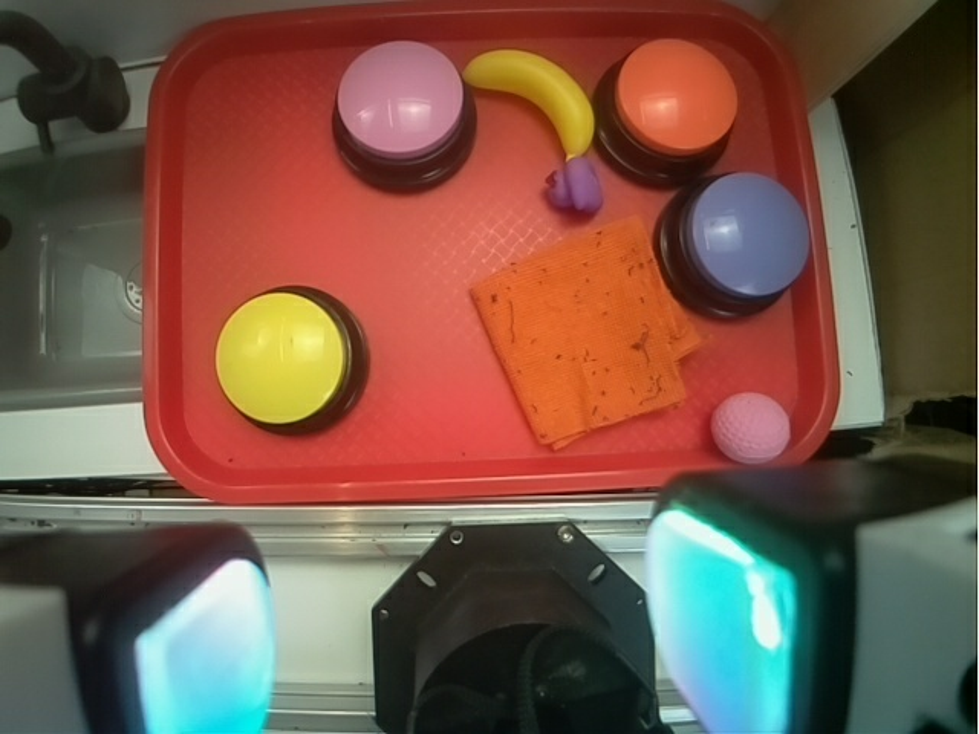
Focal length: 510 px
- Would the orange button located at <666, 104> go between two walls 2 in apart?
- Nope
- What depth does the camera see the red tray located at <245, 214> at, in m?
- Approx. 0.309 m
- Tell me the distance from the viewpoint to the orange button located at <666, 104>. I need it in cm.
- Approx. 27.9 cm
